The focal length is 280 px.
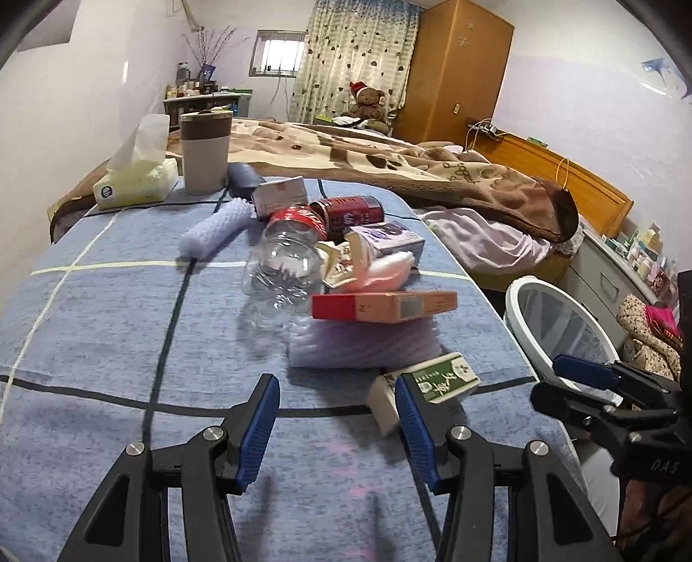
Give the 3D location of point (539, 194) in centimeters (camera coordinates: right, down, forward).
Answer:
(74.3, -35.3, 84.6)

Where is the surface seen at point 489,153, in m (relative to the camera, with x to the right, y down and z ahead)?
(1.059, -0.970, 1.708)

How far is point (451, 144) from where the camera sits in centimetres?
177.0

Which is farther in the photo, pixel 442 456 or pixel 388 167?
pixel 388 167

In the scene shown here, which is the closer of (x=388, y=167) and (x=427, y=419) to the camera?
(x=427, y=419)

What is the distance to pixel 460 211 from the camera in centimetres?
71.3

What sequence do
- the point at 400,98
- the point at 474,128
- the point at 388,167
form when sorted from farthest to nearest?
the point at 400,98, the point at 474,128, the point at 388,167

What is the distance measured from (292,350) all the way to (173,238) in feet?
0.73

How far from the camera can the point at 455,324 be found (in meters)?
0.26

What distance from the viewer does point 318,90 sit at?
7.064 ft

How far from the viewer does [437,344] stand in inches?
7.76

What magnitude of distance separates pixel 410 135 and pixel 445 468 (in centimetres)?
250.2

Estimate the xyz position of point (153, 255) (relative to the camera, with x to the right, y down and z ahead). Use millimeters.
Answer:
(-205, -32, 246)

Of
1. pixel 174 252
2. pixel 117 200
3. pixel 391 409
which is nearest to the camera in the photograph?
pixel 391 409

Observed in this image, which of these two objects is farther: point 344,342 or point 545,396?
point 344,342

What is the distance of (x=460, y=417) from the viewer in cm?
17.1

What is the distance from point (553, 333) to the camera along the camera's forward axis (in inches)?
15.13

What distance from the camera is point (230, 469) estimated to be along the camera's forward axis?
5.9cm

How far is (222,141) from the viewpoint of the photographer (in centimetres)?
36.2

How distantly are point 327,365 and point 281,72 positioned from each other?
285.8 cm

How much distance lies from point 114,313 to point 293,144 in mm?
988

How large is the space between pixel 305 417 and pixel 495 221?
820mm

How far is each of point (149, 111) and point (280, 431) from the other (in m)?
2.42
